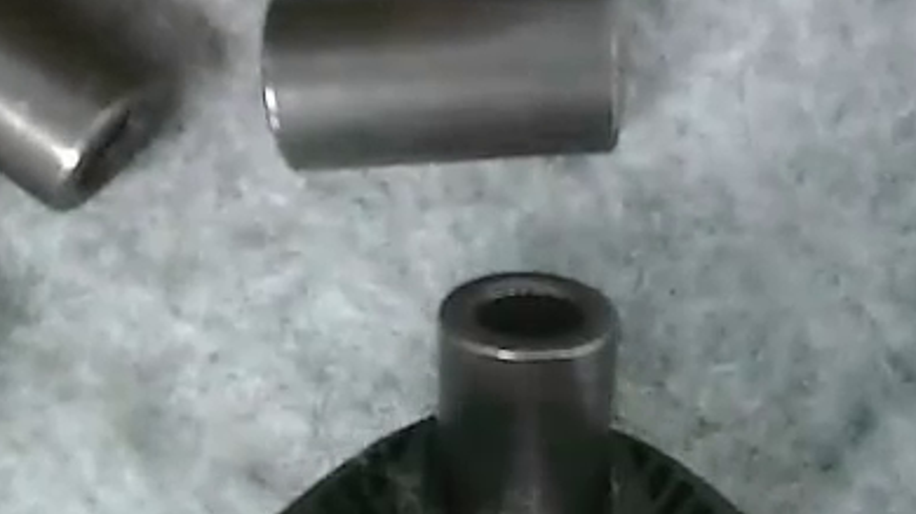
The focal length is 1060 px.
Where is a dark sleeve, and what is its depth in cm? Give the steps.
Location: (522, 404)
Opposite edges: (440, 447), (611, 451)
Size in pixels = sqrt((611 - 440)^2 + (451 - 447)^2) = 171 px
Physical size ≈ 1.8 cm
Depth = focal length * physical size / size in pixels = 1060 * 1.8 / 171 = 11.2 cm
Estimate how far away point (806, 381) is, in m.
0.128
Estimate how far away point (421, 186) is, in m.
0.121
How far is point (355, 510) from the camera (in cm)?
10.7
